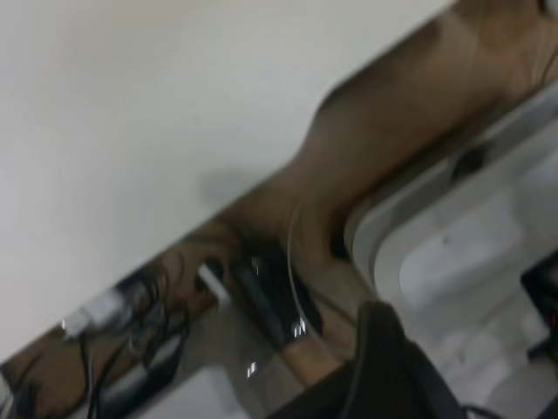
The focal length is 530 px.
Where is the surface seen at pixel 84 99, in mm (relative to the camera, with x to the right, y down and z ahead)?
(-136, -80, 366)

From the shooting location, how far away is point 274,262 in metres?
1.314

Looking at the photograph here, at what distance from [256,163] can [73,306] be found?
164mm

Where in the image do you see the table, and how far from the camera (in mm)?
(131, 105), 369 mm

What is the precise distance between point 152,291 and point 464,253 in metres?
0.795

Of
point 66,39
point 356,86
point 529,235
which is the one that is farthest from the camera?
point 356,86

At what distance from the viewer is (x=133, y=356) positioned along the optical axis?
126.2 centimetres

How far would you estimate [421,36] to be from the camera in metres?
1.286

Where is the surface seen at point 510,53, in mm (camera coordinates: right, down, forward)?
(550, -397, 1317)

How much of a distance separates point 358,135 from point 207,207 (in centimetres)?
97.1

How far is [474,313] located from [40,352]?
98.3 centimetres

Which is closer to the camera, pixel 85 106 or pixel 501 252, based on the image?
pixel 85 106

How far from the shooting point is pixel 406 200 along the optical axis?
2.754 feet

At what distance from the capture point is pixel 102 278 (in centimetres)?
38.0

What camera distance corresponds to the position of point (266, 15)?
368 mm

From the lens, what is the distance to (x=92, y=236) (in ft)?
1.238

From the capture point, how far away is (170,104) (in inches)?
14.58

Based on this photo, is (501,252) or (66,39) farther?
(501,252)
